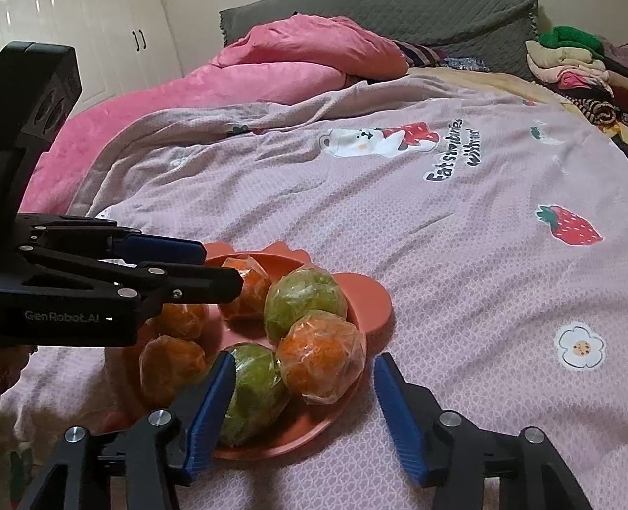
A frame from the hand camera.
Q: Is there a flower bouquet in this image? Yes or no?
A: no
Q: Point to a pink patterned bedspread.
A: [480, 255]
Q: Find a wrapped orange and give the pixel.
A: [323, 356]
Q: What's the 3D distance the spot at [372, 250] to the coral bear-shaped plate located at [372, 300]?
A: 0.056 meters
